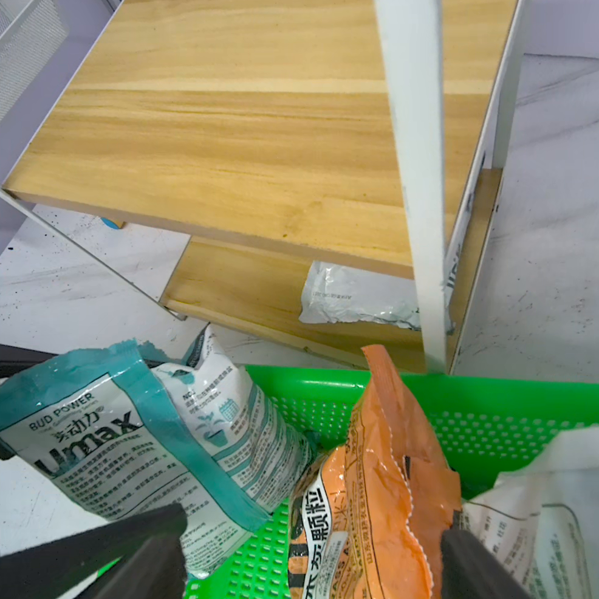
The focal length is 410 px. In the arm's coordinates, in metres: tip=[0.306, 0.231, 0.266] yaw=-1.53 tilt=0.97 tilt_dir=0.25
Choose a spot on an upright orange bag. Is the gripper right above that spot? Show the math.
Upright orange bag: at (373, 533)
Where the gripper would land: (372, 553)
Offset right in the picture ≈ 0.000 m
Offset up in the picture ≈ 0.008 m
Picture right, in the arm's axes = (cos(yaw), sin(yaw)) = (cos(-1.53), sin(-1.53)) = (0.041, -0.999)
Picture up, in the arm's axes = (-sin(yaw), cos(yaw)) = (0.999, 0.041)
Move = offset right × picture right + offset up × picture up = 0.000 × (0.041, -0.999) + 0.008 × (0.999, 0.041) = (0.008, 0.000) m
Goal = tip + move = (0.306, 0.231) + (0.008, 0.000) = (0.314, 0.231) m
Distance to move = √(0.008² + 0.000²) = 0.008 m
Lined up (within 0.02 m)? 0.008 < 0.02, so yes
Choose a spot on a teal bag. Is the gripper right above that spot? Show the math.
Teal bag: at (140, 445)
Where the gripper would land: (372, 553)
Offset right in the picture ≈ -0.120 m
Offset up in the picture ≈ 0.047 m
Picture right, in the arm's axes = (cos(yaw), sin(yaw)) = (cos(-1.53), sin(-1.53)) = (0.041, -0.999)
Picture up, in the arm's axes = (-sin(yaw), cos(yaw)) = (0.999, 0.041)
Move = offset right × picture right + offset up × picture up = -0.120 × (0.041, -0.999) + 0.047 × (0.999, 0.041) = (0.042, 0.122) m
Goal = tip + move = (0.306, 0.231) + (0.042, 0.122) = (0.348, 0.353) m
Distance to move = √(0.042² + 0.122²) = 0.129 m
Lined up (within 0.02 m)? 0.129 ≥ 0.02, so no
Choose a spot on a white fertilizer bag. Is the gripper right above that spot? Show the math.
White fertilizer bag: at (355, 296)
Where the gripper would land: (372, 553)
Offset right in the picture ≈ -0.015 m
Offset up in the picture ≈ 0.168 m
Picture right, in the arm's axes = (cos(yaw), sin(yaw)) = (cos(-1.53), sin(-1.53)) = (0.041, -0.999)
Picture up, in the arm's axes = (-sin(yaw), cos(yaw)) = (0.999, 0.041)
Move = offset right × picture right + offset up × picture up = -0.015 × (0.041, -0.999) + 0.168 × (0.999, 0.041) = (0.167, 0.022) m
Goal = tip + move = (0.306, 0.231) + (0.167, 0.022) = (0.473, 0.253) m
Distance to move = √(0.167² + 0.022²) = 0.168 m
Lined up (within 0.02 m)? 0.168 ≥ 0.02, so no
